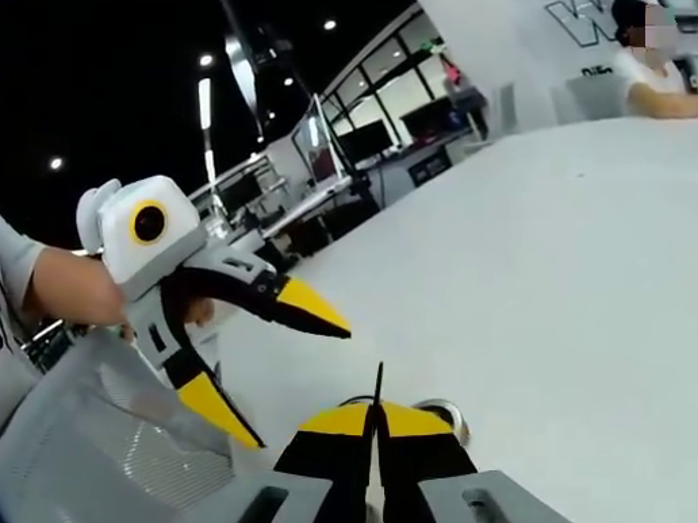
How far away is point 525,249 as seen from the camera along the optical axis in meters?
0.257

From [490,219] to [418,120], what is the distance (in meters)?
2.654

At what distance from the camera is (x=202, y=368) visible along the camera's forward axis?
135mm

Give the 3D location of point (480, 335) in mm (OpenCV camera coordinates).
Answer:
(100, 58, 198)

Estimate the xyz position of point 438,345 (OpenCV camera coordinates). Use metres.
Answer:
(0.071, 0.068, 0.216)

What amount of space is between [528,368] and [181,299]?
242 millimetres

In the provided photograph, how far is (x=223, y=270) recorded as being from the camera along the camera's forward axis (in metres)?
0.175

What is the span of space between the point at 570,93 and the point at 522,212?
5.470ft

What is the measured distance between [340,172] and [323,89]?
370.9cm

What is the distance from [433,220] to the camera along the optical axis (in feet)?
1.532

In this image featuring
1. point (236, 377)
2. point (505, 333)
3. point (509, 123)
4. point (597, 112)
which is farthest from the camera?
point (509, 123)

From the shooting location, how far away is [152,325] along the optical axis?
14.5 centimetres

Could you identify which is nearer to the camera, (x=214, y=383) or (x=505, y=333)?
(x=214, y=383)

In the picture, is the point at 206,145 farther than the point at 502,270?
Yes

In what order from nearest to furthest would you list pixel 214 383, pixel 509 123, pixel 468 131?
pixel 214 383 < pixel 509 123 < pixel 468 131

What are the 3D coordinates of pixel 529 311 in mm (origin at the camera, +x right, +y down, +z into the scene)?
(138, 39, 187)

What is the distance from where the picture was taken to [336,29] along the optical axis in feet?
7.855

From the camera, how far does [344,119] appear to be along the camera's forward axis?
3.913 meters

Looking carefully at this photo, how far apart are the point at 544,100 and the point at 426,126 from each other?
4.413ft

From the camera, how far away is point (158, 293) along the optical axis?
0.517 feet

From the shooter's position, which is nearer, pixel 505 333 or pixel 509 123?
pixel 505 333

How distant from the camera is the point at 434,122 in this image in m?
2.461

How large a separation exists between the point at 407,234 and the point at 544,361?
0.346 m
